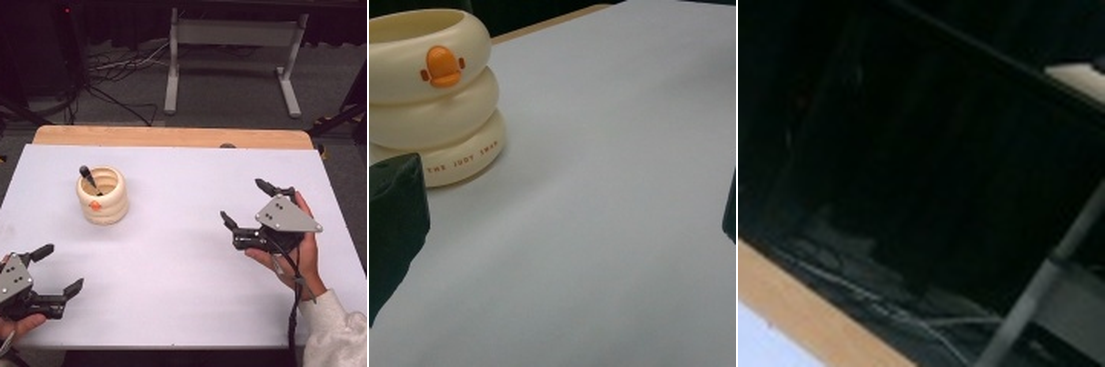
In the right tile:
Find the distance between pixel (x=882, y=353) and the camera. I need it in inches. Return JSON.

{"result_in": 20.4}

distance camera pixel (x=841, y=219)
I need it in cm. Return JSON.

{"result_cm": 223.5}

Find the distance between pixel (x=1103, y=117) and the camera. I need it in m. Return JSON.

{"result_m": 1.129}

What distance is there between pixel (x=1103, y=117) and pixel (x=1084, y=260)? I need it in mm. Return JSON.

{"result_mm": 692}

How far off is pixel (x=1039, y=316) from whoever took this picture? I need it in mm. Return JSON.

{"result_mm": 1798}

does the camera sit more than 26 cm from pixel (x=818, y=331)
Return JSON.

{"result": true}

